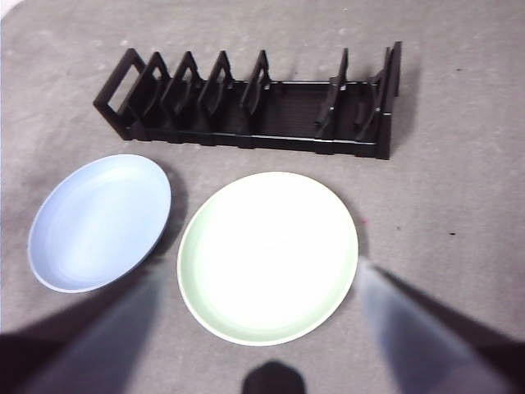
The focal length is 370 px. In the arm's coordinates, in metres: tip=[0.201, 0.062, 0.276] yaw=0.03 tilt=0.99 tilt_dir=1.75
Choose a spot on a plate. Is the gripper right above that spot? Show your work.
Plate: at (267, 266)
Going straight down, the gripper lands at: (330, 392)
Error right in the picture ~ -0.058 m
Error up in the picture ~ 0.126 m
Picture right, in the arm's axes = (cos(yaw), sin(yaw)) = (cos(0.03), sin(0.03)) = (1.000, 0.030)
Picture up, in the arm's axes = (-sin(yaw), cos(yaw)) = (-0.030, 1.000)
Move = error right * picture right + error up * picture up = -0.058 * (1.000, 0.030) + 0.126 * (-0.030, 1.000) = (-0.062, 0.124) m
Target = tip + move = (0.201, 0.062) + (-0.062, 0.124) = (0.139, 0.186) m
Length of the move = sqrt((-0.062)**2 + 0.124**2) = 0.139 m
Lined up (within 0.02 m)? 0.139 >= 0.02, so no
